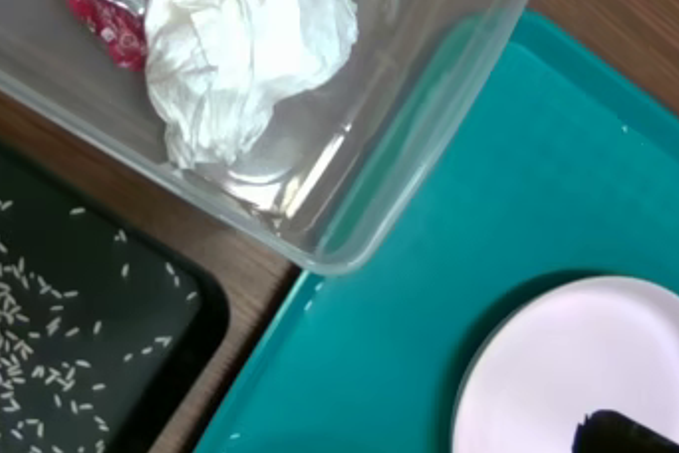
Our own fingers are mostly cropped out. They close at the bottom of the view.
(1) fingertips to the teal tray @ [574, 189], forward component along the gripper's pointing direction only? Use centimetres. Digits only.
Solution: 28
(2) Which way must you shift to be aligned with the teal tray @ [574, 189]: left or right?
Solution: right
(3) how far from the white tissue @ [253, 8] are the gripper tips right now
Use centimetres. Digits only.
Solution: 24
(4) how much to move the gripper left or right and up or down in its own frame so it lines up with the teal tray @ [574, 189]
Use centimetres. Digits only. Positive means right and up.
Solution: [18, -9]
